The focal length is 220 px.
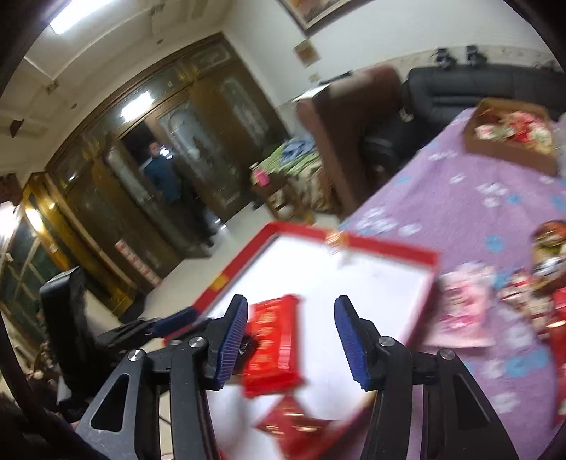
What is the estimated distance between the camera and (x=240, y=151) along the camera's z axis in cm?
271.5

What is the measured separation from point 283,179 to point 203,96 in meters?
1.916

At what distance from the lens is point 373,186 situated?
1.320m

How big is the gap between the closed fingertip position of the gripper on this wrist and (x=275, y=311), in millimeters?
79

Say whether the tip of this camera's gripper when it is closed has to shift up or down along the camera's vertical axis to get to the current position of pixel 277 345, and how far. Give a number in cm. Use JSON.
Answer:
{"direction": "down", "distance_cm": 5.1}

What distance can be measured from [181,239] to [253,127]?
1.819 m

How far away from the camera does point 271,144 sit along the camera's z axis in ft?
9.505

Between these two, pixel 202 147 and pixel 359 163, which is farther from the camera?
pixel 202 147

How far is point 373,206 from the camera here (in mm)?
280

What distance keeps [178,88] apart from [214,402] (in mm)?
3148

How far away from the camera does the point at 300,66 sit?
1834 millimetres

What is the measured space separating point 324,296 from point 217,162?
2.812 metres

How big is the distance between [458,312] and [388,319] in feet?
0.198

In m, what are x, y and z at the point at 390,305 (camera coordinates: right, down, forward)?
(0.087, 0.053, 0.166)

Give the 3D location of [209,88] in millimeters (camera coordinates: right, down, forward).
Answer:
(-1041, -2045, 2211)

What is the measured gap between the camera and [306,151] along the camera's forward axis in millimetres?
1770

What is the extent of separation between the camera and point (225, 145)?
8.491 feet

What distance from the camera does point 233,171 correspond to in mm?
2758

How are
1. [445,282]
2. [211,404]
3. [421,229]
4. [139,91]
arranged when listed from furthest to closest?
[139,91]
[421,229]
[211,404]
[445,282]

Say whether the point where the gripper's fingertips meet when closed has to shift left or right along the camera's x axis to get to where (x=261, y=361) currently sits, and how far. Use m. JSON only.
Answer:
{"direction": "left", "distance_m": 0.024}

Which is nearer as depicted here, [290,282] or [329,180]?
[290,282]

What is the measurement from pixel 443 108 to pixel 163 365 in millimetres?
1546

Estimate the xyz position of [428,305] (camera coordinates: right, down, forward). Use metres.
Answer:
(0.119, 0.052, 0.152)

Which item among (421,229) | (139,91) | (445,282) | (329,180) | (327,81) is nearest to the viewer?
(445,282)

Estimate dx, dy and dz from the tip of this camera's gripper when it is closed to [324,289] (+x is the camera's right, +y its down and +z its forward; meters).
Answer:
(0.036, 0.011, 0.089)

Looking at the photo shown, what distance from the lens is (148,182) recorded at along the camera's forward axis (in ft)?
7.310

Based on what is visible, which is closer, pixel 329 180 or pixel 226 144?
pixel 329 180
